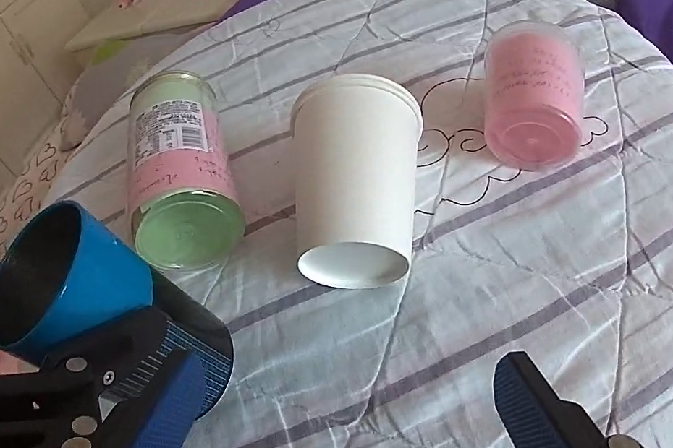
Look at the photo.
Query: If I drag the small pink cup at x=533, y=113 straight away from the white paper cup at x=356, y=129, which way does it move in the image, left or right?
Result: right
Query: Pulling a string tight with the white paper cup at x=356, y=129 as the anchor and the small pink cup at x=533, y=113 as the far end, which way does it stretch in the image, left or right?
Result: right
